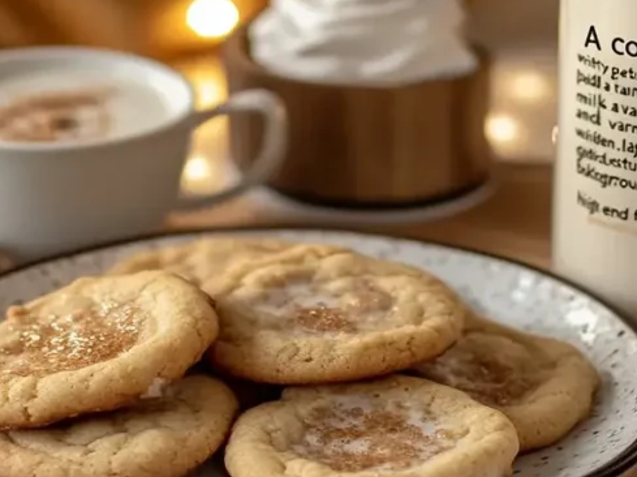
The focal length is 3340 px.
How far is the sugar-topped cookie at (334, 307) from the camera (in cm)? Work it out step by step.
Endpoints: (211, 347), (466, 318)
True size ≈ 7.3 cm
Size in the image = √((466 − 211)² + (347 − 318)²) = 257 px
Distance from the camera = focal length × true size ÷ size in the image = 3340 × 7.3 ÷ 257 = 94.9 cm
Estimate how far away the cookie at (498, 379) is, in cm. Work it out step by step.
Endpoints: (466, 317), (590, 410)
True size ≈ 4.5 cm
Size in the image = √((590 − 466)² + (410 − 317)²) = 155 px
Distance from the camera = focal length × true size ÷ size in the image = 3340 × 4.5 ÷ 155 = 97.0 cm
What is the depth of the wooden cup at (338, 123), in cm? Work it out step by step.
Endpoints: (229, 123), (488, 142)
True size ≈ 8.8 cm
Size in the image = √((488 − 229)² + (142 − 123)²) = 260 px
Distance from the camera = focal length × true size ÷ size in the image = 3340 × 8.8 ÷ 260 = 113.0 cm
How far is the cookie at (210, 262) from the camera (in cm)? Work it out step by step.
Endpoints: (111, 274), (281, 240)
True size ≈ 5.3 cm
Size in the image = √((281 − 111)² + (274 − 240)²) = 173 px
Distance from the camera = focal length × true size ÷ size in the image = 3340 × 5.3 ÷ 173 = 102.3 cm
